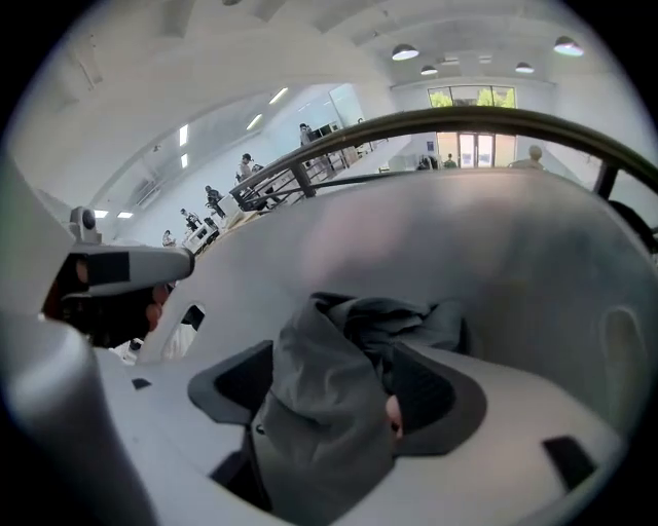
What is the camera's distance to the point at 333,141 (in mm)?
570

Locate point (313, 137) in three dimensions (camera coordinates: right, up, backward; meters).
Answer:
(-0.465, 3.365, -3.376)

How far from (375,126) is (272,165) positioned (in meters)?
0.777

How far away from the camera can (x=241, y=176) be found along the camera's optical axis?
9.573 feet

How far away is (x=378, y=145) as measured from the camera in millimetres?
3986

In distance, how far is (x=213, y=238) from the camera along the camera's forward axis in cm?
128.9

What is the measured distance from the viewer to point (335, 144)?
0.576m

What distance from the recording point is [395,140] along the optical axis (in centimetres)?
409.0

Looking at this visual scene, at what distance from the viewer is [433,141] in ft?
14.466

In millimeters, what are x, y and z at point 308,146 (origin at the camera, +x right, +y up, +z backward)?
(-111, 604, -671)

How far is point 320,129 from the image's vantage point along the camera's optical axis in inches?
129.29
